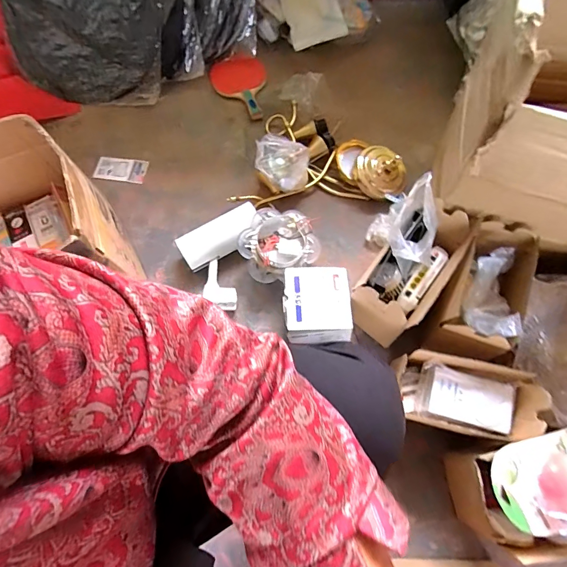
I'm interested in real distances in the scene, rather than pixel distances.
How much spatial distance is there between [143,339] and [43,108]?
115.2 centimetres

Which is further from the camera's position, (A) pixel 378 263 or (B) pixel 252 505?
(A) pixel 378 263

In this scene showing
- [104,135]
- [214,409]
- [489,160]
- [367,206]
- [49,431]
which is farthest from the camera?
[104,135]

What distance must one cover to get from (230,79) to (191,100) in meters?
0.167

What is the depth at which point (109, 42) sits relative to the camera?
3.206 feet

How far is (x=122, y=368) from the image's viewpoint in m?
0.155

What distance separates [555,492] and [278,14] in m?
1.260

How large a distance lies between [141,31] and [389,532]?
46.61 inches

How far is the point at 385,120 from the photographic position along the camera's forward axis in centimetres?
105.5

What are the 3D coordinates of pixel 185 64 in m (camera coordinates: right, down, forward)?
(-0.274, -0.610, 1.020)

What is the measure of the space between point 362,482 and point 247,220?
2.015 feet

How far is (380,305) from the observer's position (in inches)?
23.81

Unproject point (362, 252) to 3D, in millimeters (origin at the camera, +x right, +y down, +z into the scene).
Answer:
(179, -69, 832)

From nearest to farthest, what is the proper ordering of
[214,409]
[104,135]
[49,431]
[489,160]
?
[49,431]
[214,409]
[489,160]
[104,135]

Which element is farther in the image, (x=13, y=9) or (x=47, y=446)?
(x=13, y=9)

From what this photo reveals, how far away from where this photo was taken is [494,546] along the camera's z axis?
0.589 metres

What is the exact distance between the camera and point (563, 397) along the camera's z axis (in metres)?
0.595

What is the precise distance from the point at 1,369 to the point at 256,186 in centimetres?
80.6

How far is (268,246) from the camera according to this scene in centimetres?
73.2

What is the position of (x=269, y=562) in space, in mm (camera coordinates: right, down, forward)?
(-8, 160, 210)

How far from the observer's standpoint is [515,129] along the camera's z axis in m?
0.453

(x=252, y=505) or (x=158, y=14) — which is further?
(x=158, y=14)

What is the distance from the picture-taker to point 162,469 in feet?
0.862
